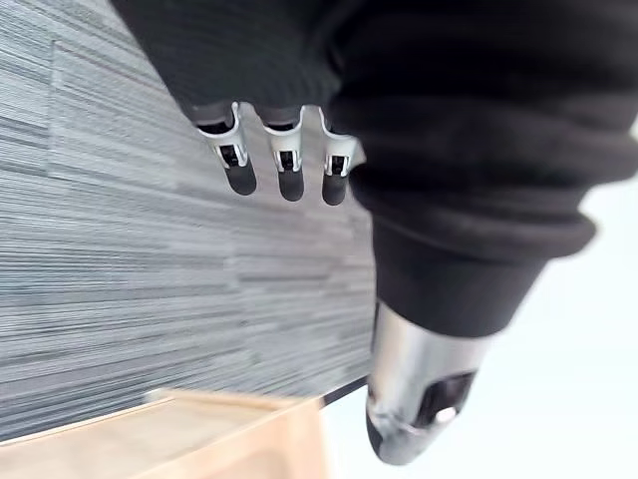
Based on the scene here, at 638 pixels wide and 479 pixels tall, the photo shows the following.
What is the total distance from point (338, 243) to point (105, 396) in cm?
74.6

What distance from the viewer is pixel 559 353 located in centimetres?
95.1

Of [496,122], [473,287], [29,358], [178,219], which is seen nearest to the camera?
[496,122]

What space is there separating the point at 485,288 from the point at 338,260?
976 mm

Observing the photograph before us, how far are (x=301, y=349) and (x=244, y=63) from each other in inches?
32.55

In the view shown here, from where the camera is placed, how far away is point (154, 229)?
1.993ft

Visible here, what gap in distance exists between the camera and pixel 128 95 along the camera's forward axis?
0.624 m

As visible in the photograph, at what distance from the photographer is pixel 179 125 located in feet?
2.290

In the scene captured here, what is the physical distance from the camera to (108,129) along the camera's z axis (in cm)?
58.2

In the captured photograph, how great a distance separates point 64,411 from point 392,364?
1.949 feet

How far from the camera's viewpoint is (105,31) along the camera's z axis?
61.6 centimetres

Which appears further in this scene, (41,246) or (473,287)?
(41,246)

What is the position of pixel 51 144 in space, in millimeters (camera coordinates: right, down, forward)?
(-469, -181, 510)

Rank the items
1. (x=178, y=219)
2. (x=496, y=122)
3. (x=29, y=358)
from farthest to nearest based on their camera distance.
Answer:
(x=178, y=219)
(x=29, y=358)
(x=496, y=122)

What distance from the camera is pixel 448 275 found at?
0.218 ft

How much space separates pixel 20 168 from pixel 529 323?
1.358m

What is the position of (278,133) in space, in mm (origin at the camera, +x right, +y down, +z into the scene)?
(-24, -58, 149)

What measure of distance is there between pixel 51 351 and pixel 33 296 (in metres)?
0.088

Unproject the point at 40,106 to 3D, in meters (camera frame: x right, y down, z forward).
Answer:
(-0.489, -0.246, 0.508)

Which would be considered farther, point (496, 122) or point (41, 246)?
point (41, 246)

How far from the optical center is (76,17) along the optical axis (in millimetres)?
579

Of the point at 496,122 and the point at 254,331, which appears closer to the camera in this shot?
the point at 496,122

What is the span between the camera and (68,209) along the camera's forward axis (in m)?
0.511
